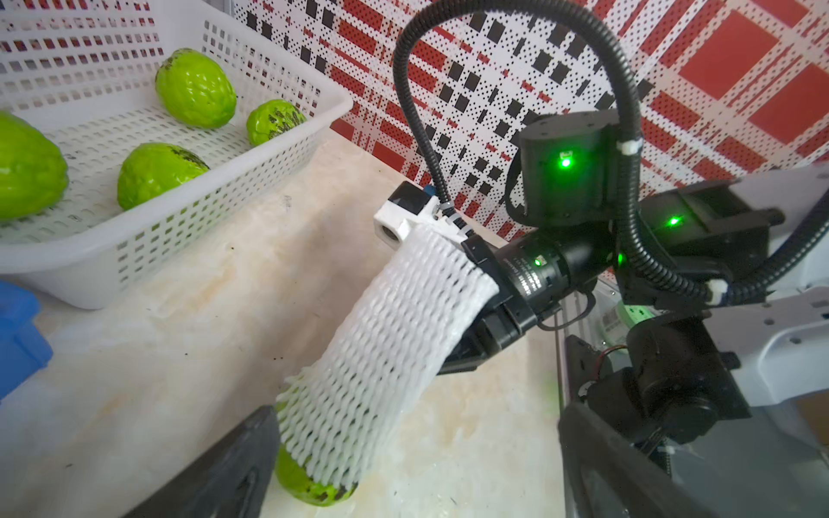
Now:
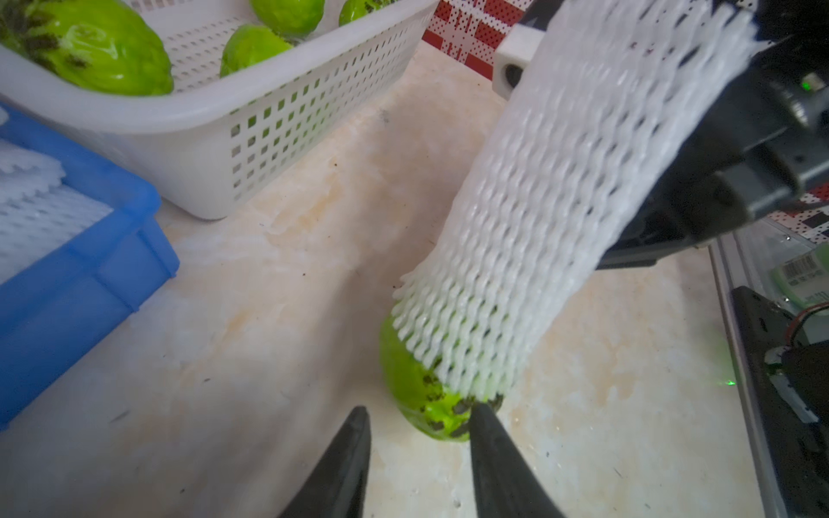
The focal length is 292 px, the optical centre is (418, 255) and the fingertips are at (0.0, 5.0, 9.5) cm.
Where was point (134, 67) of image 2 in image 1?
[27, 179]
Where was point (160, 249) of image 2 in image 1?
[32, 346]
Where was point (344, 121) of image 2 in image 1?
[246, 208]
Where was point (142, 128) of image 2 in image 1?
[29, 268]
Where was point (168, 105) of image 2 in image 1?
[55, 248]
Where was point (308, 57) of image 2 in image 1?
[198, 189]
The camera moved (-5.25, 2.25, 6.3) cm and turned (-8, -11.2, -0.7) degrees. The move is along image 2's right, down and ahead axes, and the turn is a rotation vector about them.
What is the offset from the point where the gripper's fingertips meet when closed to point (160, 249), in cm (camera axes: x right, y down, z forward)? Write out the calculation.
Same point in image 1: (32, 346)
Lens distortion: small, but non-square pixels can throw off triangulation
Estimated depth ≈ 14.8 cm
Right of the camera = (x - centre x) × depth / focal length = (160 - 418) × 14.8 / 292 = -13.1 cm
Down from the camera = (y - centre y) × depth / focal length = (249 - 255) × 14.8 / 292 = -0.3 cm
Offset = (right, down, depth) - fingertips = (-13.1, -0.3, 14.8) - (0.0, 5.0, 9.5) = (-13.1, -5.3, 5.3) cm
Between the fingers? no
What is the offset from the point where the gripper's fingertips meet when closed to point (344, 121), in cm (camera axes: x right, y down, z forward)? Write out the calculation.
Same point in image 1: (246, 208)
Lens distortion: small, but non-square pixels can throw off triangulation
Estimated depth ≈ 26.7 cm
Right of the camera ≈ -6.8 cm
Down from the camera ≈ -11.5 cm
Offset = (right, down, depth) - fingertips = (-6.8, -11.5, 26.7) - (0.0, 5.0, 9.5) = (-6.8, -16.5, 17.2) cm
Between the fingers? no
